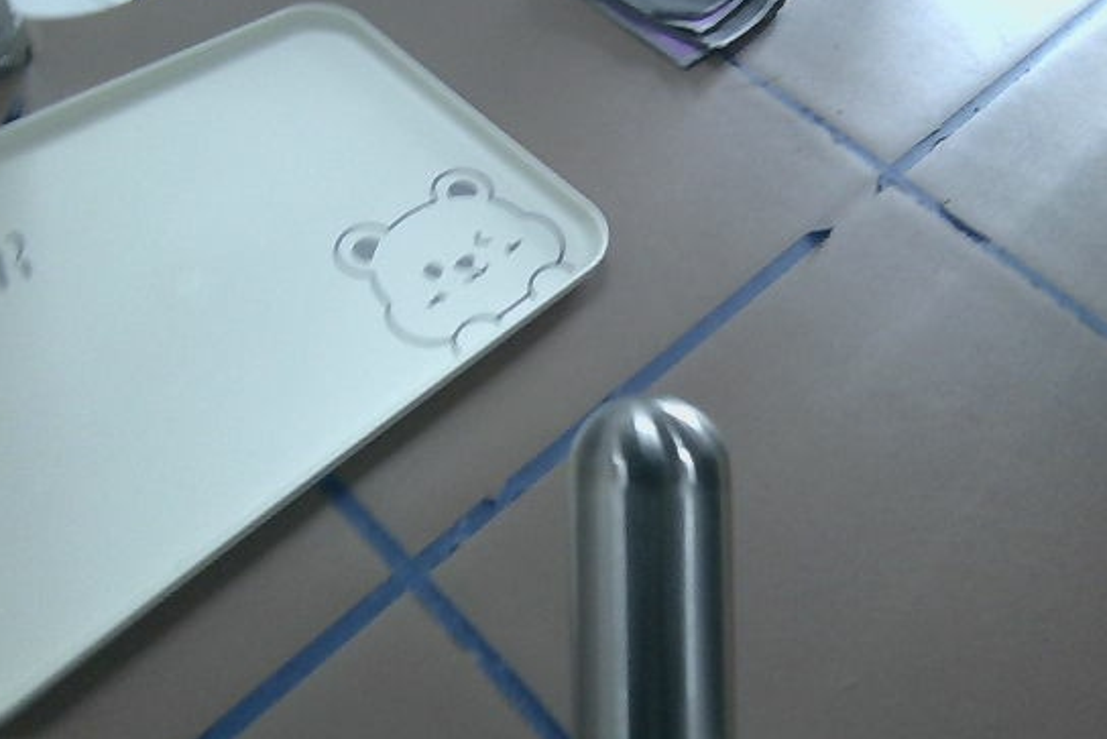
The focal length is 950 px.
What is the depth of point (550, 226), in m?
0.537
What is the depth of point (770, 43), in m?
0.683
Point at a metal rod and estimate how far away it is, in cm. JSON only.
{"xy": [652, 516], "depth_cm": 11.1}
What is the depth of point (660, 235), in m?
0.550
